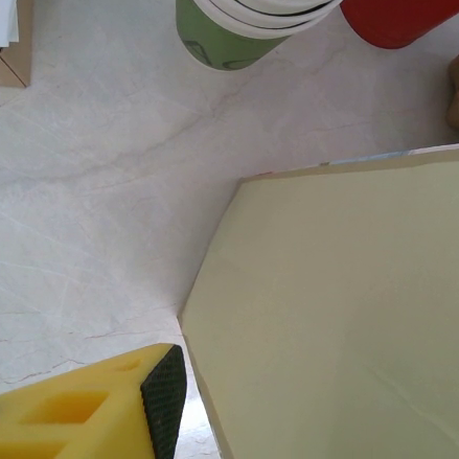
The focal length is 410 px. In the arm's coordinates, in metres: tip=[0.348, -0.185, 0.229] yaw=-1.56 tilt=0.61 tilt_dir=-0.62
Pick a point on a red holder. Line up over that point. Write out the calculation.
Red holder: pixel (409, 4)
Going straight down, the gripper lands at: (176, 269)
Error right in the picture ≈ 0.147 m
Error up in the picture ≈ 0.180 m
Picture right, in the arm's axes = (cos(yaw), sin(yaw)) = (cos(-1.56), sin(-1.56)) = (0.011, -1.000)
Picture up, in the arm's axes = (-sin(yaw), cos(yaw)) = (1.000, 0.011)
Move = error right × picture right + error up × picture up = 0.147 × (0.011, -1.000) + 0.180 × (1.000, 0.011) = (0.182, -0.145) m
Target = tip + move = (0.348, -0.185) + (0.182, -0.145) = (0.530, -0.330) m
Distance to move = √(0.182² + (-0.145)²) = 0.233 m
Already lined up (within 0.02 m)? 0.233 ≥ 0.02, so no
